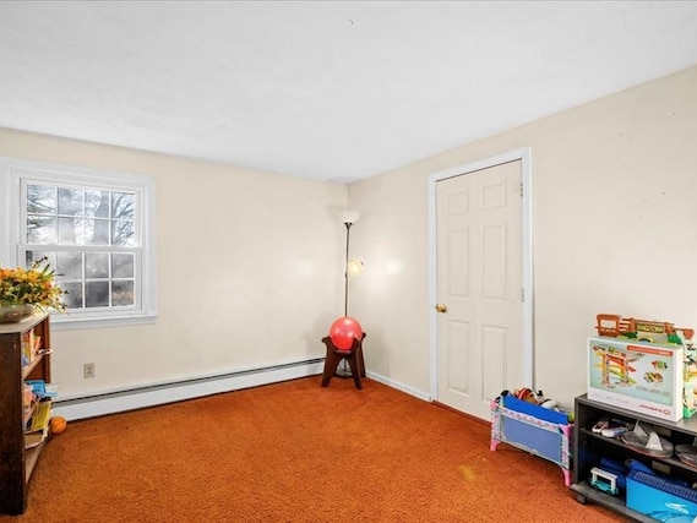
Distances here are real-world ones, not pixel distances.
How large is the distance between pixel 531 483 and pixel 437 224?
2086 mm

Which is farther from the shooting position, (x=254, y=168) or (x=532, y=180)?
(x=254, y=168)

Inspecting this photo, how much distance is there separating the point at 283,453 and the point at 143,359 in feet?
5.53

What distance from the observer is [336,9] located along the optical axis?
1.50 m

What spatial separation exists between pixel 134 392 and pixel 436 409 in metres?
2.72

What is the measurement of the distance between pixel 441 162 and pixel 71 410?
12.6 ft

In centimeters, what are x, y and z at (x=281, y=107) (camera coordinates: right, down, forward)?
(-46, -104, 242)

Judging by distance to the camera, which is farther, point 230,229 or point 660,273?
point 230,229

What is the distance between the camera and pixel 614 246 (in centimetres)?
233

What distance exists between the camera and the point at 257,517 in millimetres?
1835

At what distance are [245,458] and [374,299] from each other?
2209 millimetres

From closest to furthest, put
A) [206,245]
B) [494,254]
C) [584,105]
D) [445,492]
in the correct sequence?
[445,492]
[584,105]
[494,254]
[206,245]

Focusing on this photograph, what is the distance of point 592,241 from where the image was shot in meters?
2.43

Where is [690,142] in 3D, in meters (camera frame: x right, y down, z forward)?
(1.84, -0.64, 2.05)

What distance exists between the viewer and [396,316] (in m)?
3.90

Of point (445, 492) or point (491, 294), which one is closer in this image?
point (445, 492)

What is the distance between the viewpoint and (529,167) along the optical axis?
2730mm

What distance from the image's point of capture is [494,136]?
2976 mm

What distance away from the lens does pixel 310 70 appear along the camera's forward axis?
197cm

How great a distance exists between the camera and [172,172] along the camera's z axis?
342 cm

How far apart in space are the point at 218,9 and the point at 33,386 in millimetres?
2697

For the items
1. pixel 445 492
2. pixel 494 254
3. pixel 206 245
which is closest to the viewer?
pixel 445 492

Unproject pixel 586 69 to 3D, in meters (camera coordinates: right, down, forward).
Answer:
(1.28, -1.04, 2.04)
